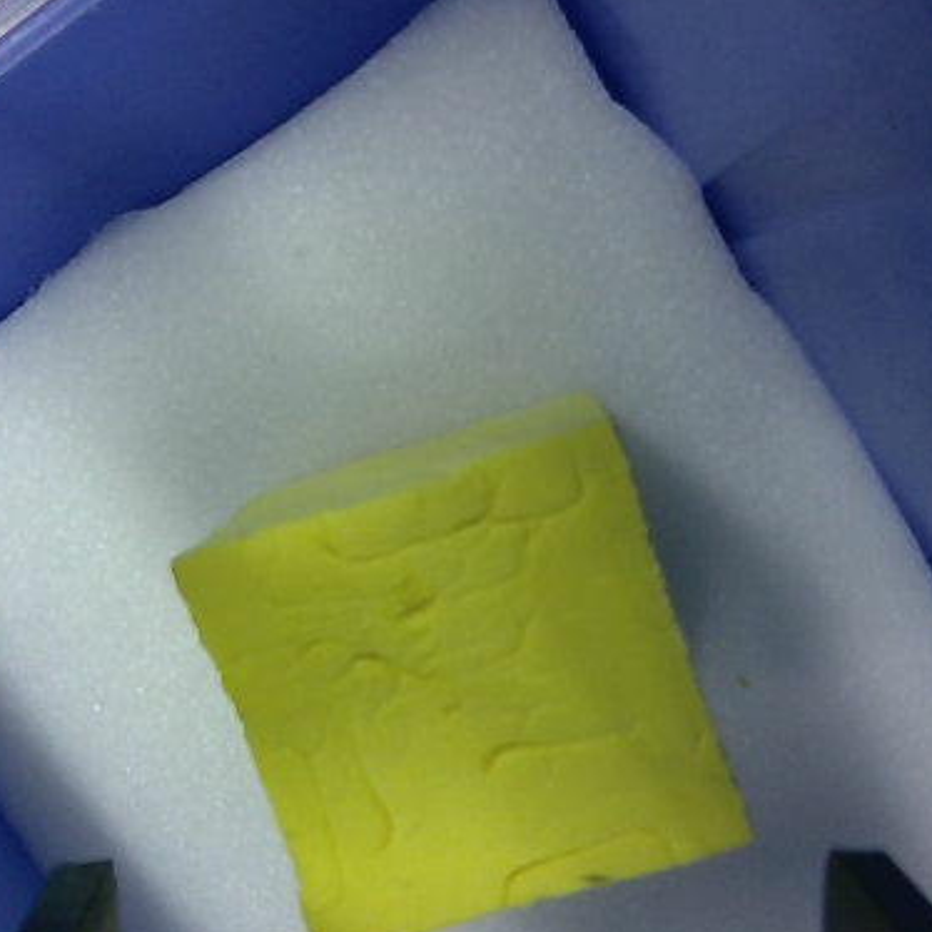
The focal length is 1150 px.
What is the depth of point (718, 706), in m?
0.20
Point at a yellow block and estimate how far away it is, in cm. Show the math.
Pixel: (462, 681)
Edges: (255, 754), (673, 613)
Size in pixels = sqrt((673 - 255)**2 + (754 - 613)**2) = 441 px
Physical size ~ 5.9 cm
Distance = focal length * physical size / size in pixels = 1150 * 5.9 / 441 = 15.4 cm
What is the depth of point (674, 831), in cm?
14.9
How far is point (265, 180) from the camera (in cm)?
20.4
